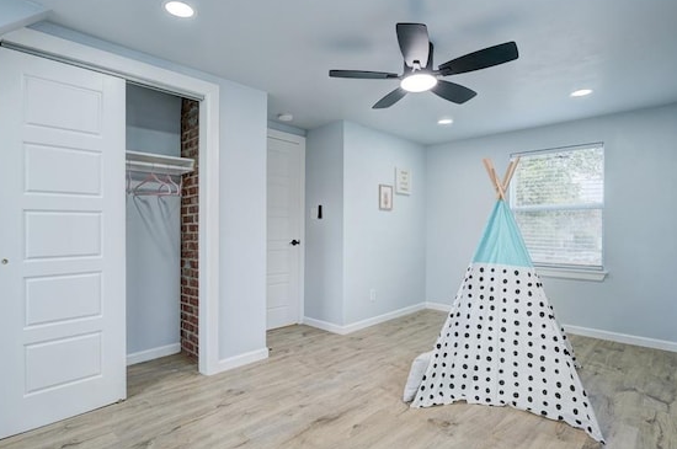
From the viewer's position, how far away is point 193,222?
3.30 meters

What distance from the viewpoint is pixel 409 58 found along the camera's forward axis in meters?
2.14

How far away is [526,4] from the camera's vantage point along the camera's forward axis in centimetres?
206

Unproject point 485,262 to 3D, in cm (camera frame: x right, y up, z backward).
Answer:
(104, -27, -270)

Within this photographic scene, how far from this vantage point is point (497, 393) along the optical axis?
2.57 meters

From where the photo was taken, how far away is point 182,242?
3.55 metres

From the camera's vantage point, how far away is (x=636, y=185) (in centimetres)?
388

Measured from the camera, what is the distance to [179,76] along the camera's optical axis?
2.86m

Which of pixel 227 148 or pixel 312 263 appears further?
pixel 312 263

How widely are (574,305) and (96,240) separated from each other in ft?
15.3

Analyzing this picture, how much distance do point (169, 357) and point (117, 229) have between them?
4.83 ft

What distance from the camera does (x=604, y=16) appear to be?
7.17 feet

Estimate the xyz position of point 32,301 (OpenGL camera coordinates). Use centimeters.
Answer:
(-180, -46, -225)

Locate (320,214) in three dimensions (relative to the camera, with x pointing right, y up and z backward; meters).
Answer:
(-0.21, 0.12, -4.52)

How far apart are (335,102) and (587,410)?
3.08 m

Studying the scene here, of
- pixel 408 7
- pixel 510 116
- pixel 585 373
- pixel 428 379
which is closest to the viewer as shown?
pixel 408 7

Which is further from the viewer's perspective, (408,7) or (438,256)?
(438,256)

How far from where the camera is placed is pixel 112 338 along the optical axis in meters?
2.56

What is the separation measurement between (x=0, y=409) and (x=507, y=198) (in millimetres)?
4973

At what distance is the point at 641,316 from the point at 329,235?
3.33 m

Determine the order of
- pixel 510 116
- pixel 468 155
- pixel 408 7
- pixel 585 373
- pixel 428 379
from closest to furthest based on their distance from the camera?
pixel 408 7 → pixel 428 379 → pixel 585 373 → pixel 510 116 → pixel 468 155

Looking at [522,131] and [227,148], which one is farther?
[522,131]

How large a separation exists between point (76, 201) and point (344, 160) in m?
2.62
